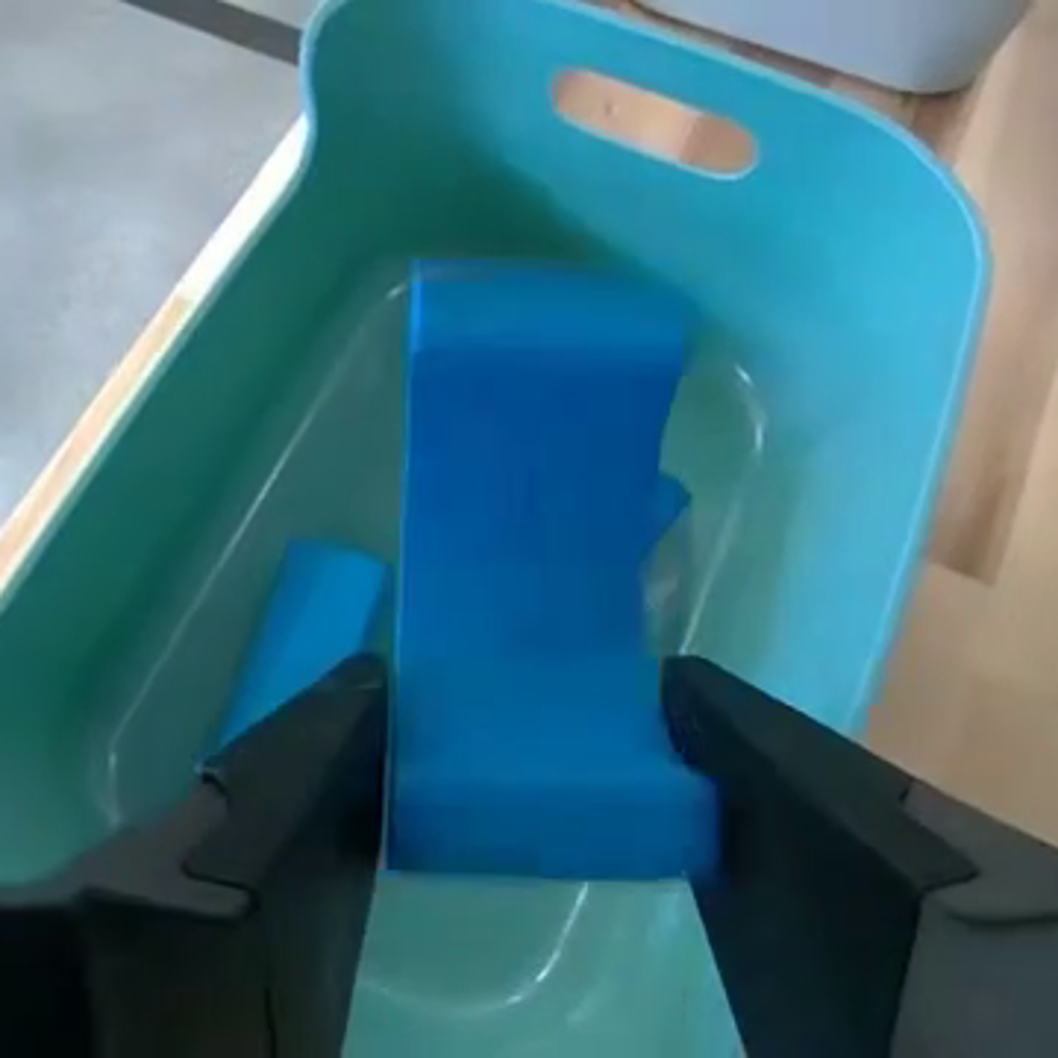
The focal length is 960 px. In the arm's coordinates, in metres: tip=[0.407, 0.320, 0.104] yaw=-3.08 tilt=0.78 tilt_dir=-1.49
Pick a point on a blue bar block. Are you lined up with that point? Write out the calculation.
Blue bar block: pixel (536, 530)
Where the gripper would land if it went straight down: (541, 704)
Offset right in the image ≈ -0.001 m
Offset up in the image ≈ 0.015 m
Image right, in the arm's axes = (cos(yaw), sin(yaw)) = (cos(-3.08), sin(-3.08)) = (-0.998, -0.062)
Image up, in the arm's axes = (-sin(yaw), cos(yaw)) = (0.062, -0.998)
Move = offset right * image right + offset up * image up = -0.001 * (-0.998, -0.062) + 0.015 * (0.062, -0.998) = (0.002, -0.015) m
New position = tip + move = (0.407, 0.320) + (0.002, -0.015) = (0.409, 0.305) m
Length of the move = sqrt(0.002^2 + (-0.015)^2) = 0.015 m
Lined up (within 0.02 m)? 0.015 < 0.02, so yes
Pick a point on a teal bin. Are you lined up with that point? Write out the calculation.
Teal bin: pixel (859, 327)
Where the gripper would land if it went straight down: (541, 704)
Offset right in the image ≈ 0.074 m
Offset up in the image ≈ 0.097 m
Image right, in the arm's axes = (cos(yaw), sin(yaw)) = (cos(-3.08), sin(-3.08)) = (-0.998, -0.062)
Image up, in the arm's axes = (-sin(yaw), cos(yaw)) = (0.062, -0.998)
Move = offset right * image right + offset up * image up = 0.074 * (-0.998, -0.062) + 0.097 * (0.062, -0.998) = (-0.068, -0.101) m
New position = tip + move = (0.407, 0.320) + (-0.068, -0.101) = (0.339, 0.219) m
Length of the move = sqrt((-0.068)^2 + (-0.101)^2) = 0.122 m
Lined up (within 0.02 m)? 0.122 >= 0.02, so no
